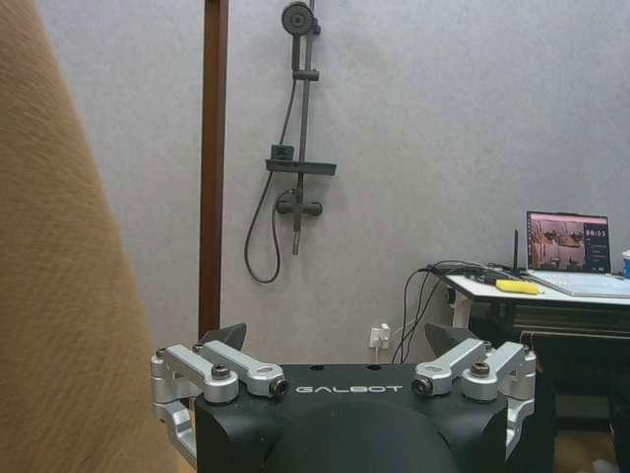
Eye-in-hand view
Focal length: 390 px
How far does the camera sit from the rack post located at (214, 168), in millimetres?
845 mm
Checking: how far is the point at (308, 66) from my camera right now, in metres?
1.545 m
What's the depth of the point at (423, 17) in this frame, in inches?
62.3 in
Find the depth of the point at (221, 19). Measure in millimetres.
806 mm
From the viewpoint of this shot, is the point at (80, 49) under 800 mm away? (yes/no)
no
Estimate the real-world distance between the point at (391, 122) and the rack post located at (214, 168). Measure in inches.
39.8 in
